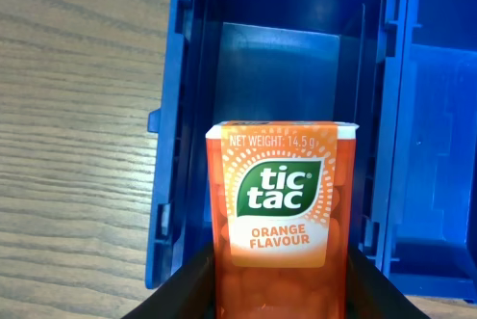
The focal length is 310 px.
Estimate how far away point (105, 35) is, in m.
0.206
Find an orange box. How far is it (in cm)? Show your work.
Location: (279, 161)
Edges: (213, 220), (349, 220)
Span in the image = 349 - 213 = 136 px
Physical span: about 3.5 cm
Depth = focal length * physical span / span in the image = 310 * 3.5 / 136 = 8.0 cm
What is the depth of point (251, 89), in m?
0.208
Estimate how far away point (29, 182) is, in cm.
20.3
